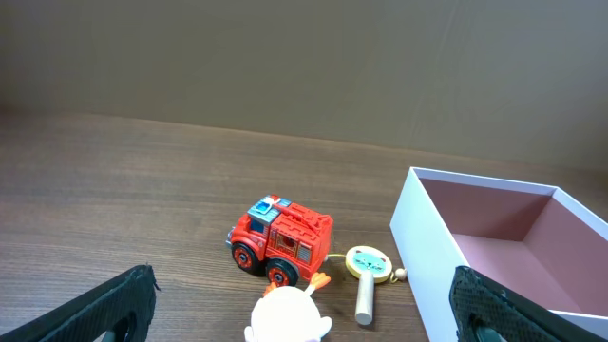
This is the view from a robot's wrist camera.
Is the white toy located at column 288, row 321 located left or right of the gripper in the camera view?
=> Left
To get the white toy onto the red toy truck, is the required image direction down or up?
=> Up
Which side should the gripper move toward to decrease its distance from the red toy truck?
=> Left
